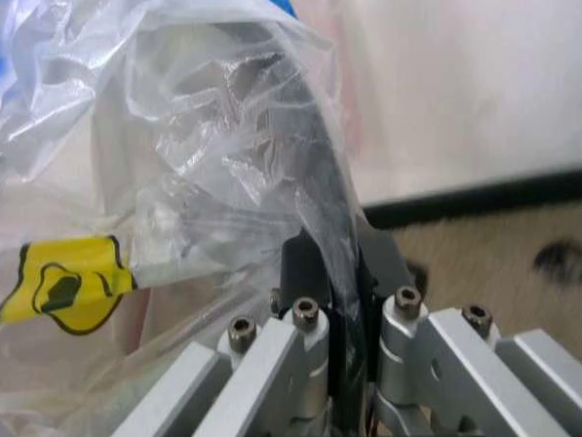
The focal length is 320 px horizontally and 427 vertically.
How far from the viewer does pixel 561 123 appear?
15.92 inches

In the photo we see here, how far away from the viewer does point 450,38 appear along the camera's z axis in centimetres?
36.8

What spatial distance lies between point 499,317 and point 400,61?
287mm

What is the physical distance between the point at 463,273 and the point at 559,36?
25.0 cm

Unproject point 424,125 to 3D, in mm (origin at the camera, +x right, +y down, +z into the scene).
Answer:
(184, -96, 431)

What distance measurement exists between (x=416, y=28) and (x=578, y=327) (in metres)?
0.340

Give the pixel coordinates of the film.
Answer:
(279, 184)

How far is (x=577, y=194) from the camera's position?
44.5 centimetres

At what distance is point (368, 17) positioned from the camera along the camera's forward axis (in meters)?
0.369

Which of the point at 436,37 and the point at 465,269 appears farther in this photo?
the point at 465,269

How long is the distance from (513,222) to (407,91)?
9.54 inches

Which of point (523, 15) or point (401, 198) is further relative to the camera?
point (401, 198)

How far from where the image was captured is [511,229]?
473mm

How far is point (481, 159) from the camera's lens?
447mm

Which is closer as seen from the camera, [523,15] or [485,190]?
[523,15]

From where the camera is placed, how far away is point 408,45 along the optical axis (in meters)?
0.379

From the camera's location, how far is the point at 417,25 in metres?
0.366

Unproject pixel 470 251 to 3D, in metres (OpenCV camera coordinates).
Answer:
(0.276, 0.038, 0.478)
